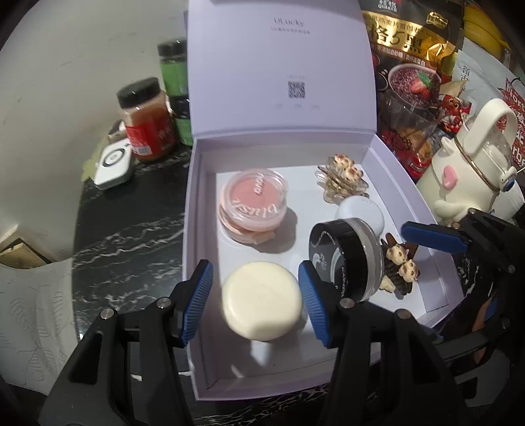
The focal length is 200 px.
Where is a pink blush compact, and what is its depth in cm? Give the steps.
Position in the image: (254, 196)
Edges: (221, 198), (285, 201)
Span in the image = sqrt((285 - 221)**2 + (201 - 198)**2) = 64 px
Physical span ~ 5.1 cm
Distance = focal length * physical span / span in the image = 200 * 5.1 / 64 = 15.9 cm
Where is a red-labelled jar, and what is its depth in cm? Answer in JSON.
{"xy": [146, 117], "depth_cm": 20.9}
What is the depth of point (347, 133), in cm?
21.2
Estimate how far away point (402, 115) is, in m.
0.181
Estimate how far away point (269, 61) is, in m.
0.169
